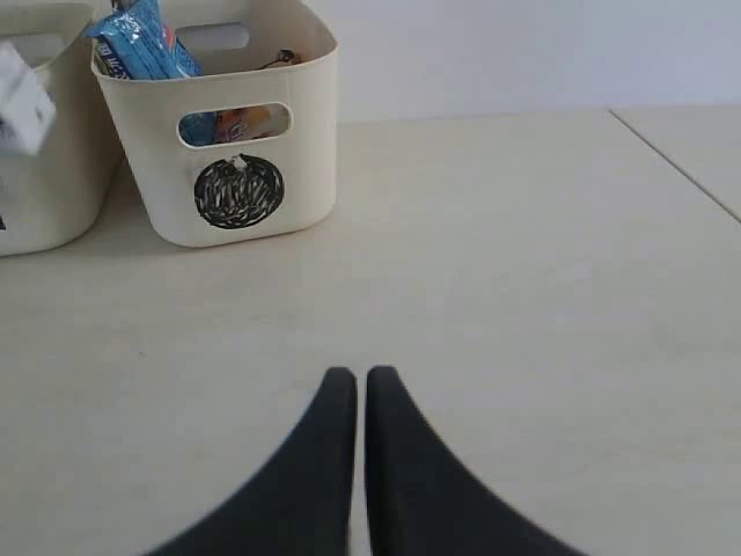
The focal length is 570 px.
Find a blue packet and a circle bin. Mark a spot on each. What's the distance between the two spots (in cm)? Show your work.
Blue packet: pixel (137, 46), depth ≈ 41.8 cm
Circle bin: pixel (271, 185), depth ≈ 44.4 cm
Offset in the image plane ≈ 13.4 cm
Depth offset = 44.4 − 41.8 = 2.6 cm
Straight-line distance = √(offset in the image plane² + depth offset²) = √(13.4² + 2.6²) = 13.6 cm
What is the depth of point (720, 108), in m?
0.680
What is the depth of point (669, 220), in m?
0.488
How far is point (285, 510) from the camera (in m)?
0.068
